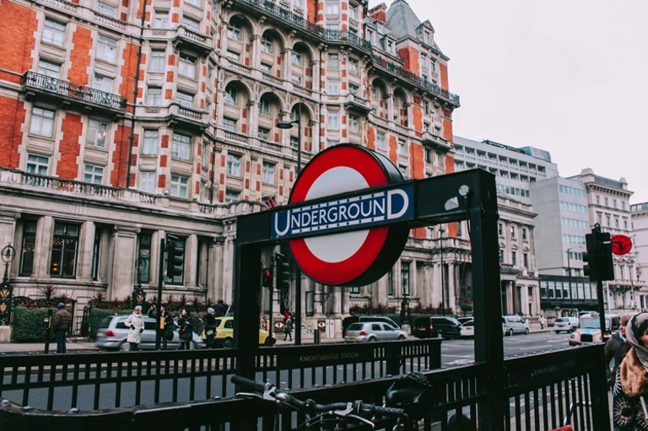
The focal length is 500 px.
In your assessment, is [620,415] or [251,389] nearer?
[251,389]

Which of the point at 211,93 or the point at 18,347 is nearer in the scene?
the point at 18,347

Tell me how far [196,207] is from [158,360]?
34957 millimetres

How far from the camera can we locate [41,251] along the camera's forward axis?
30.3m

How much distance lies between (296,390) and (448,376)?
0.98 metres

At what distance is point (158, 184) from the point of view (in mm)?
36406

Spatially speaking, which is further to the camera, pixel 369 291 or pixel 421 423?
pixel 369 291

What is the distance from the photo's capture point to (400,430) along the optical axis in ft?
6.98

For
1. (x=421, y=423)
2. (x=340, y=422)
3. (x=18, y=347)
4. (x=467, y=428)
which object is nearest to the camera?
(x=340, y=422)

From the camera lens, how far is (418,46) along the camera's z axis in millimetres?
64000

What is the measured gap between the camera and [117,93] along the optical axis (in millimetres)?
36531

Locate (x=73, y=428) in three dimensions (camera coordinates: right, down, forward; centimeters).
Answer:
(-83, 71, 166)

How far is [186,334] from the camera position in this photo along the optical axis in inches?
854

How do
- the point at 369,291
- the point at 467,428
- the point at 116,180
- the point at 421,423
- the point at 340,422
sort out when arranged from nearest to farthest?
the point at 340,422 → the point at 467,428 → the point at 421,423 → the point at 116,180 → the point at 369,291

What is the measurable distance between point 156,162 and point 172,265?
21.7 metres

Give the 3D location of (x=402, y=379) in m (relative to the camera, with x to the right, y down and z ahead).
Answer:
(0.33, 0.69, 2.07)

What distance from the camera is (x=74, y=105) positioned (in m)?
34.1

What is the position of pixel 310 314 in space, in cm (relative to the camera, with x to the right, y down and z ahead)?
(-112, 842, 4247)

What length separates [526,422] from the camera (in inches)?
146

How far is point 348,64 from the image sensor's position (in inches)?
2039

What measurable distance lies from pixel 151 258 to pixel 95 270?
3645 millimetres

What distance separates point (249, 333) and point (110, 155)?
3540 centimetres

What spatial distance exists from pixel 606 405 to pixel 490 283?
3068 mm
